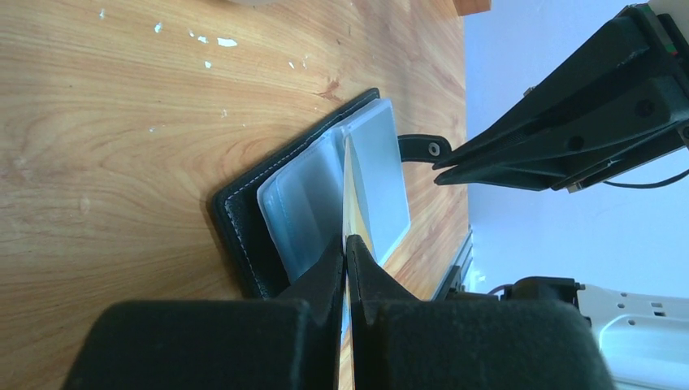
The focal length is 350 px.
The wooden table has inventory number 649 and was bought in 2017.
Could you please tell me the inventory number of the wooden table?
Inventory number 649
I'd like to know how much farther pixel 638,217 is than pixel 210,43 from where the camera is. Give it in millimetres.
495mm.
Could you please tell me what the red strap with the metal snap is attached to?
The strap with the metal snap is black rather than red, and it is attached to the dark stitched case.
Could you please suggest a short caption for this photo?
Robot grippers around a small open case
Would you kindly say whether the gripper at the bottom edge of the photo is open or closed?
The gripper at the bottom edge is closed, with its fingertips together.
